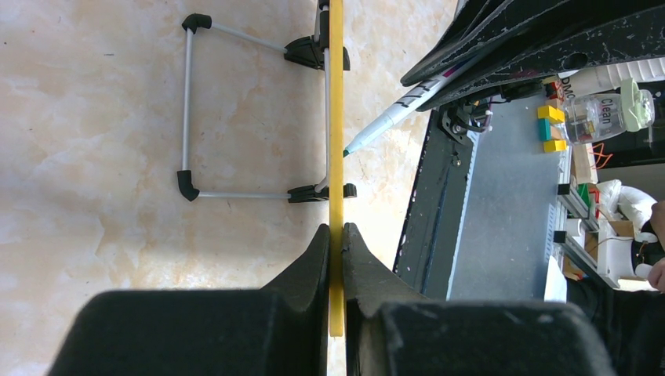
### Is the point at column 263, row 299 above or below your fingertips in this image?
below

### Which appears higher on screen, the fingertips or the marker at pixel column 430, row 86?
the marker at pixel column 430, row 86

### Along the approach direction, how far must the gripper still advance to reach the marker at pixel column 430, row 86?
3.1 in

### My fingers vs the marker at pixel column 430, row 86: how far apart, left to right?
2.0 in right

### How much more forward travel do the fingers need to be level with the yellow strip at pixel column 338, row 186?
0.4 in

